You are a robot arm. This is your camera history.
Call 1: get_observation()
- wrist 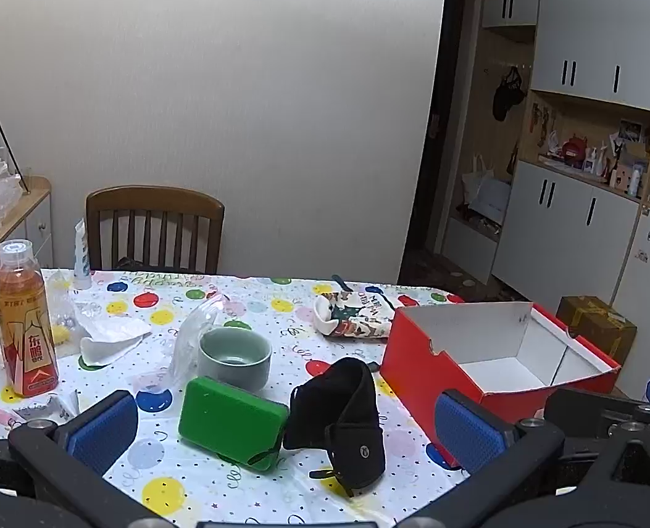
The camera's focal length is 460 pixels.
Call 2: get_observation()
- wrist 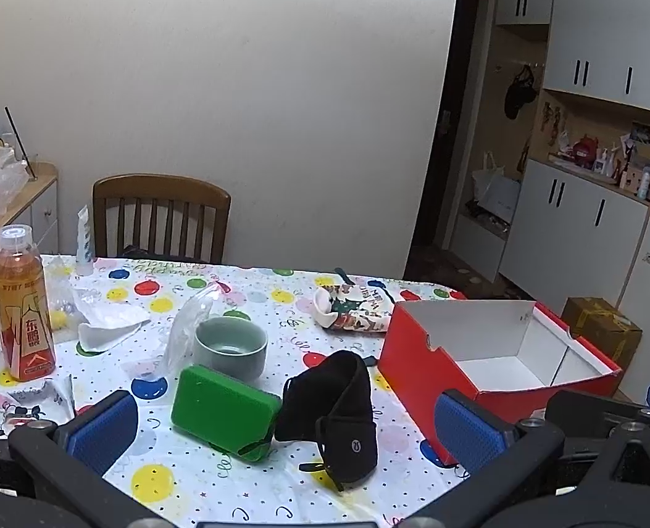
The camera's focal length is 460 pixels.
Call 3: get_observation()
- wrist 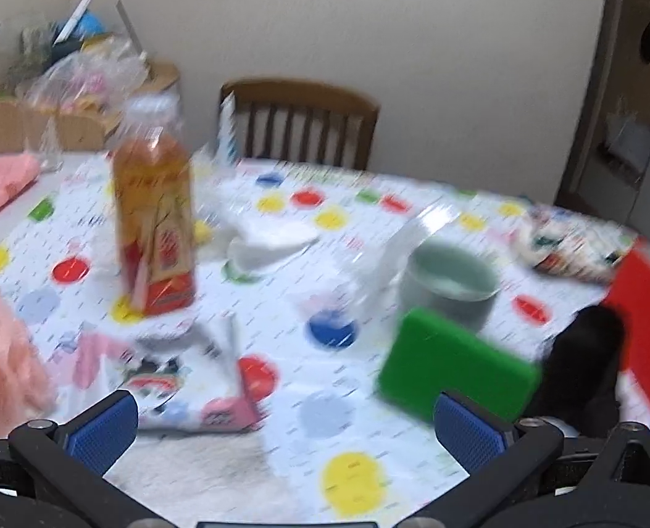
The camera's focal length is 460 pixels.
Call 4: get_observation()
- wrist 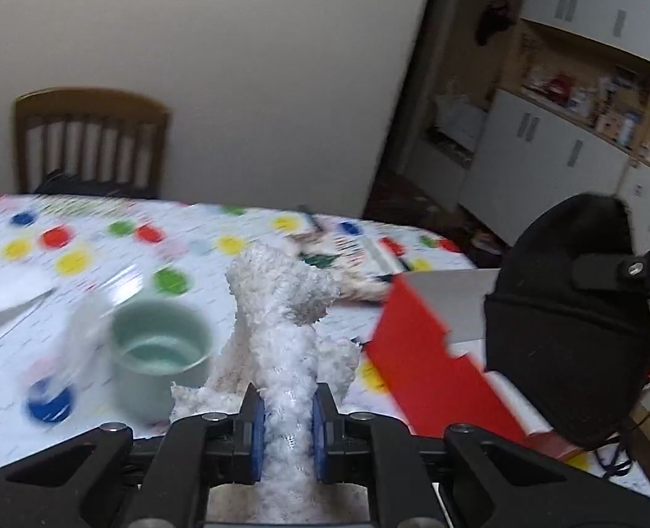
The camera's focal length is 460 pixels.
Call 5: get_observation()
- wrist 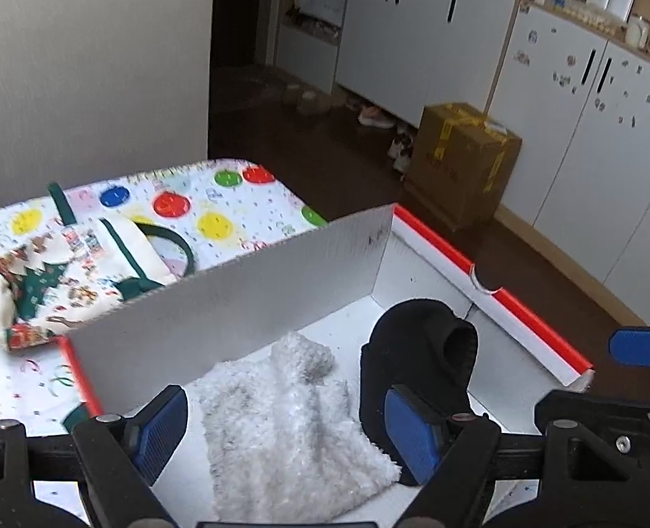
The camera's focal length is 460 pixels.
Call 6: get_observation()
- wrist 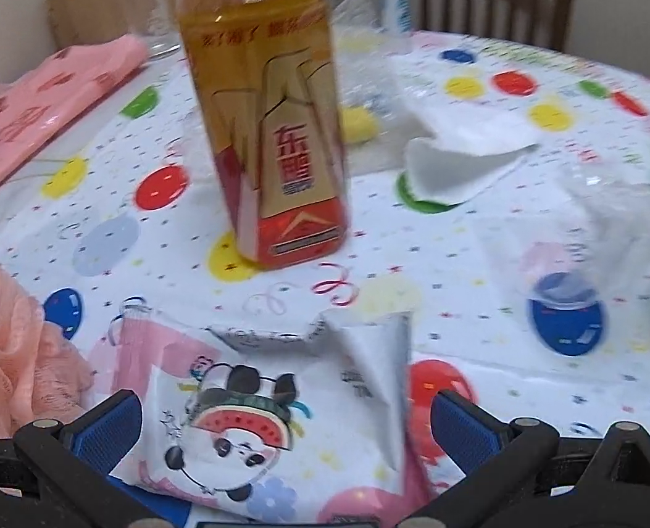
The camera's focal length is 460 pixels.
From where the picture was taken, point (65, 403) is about 17.4 cm away.
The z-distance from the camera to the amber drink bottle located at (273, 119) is 18.8 cm.
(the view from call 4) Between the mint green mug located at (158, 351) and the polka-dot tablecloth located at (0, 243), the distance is 29.6 cm.
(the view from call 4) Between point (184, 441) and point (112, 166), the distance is 125.7 cm.
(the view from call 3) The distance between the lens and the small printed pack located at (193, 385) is 29.9 cm.
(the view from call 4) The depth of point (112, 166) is 117.0 cm.
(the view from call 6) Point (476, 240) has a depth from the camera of 25.6 cm.
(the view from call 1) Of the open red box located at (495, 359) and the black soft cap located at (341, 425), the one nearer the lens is the black soft cap.
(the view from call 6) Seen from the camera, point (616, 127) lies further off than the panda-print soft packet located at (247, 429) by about 17.6 cm.
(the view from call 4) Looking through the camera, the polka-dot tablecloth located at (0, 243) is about 47.6 cm away.
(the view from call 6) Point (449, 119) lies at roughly 34.5 cm from the camera.
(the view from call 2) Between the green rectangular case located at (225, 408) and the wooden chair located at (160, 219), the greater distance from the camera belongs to the wooden chair.
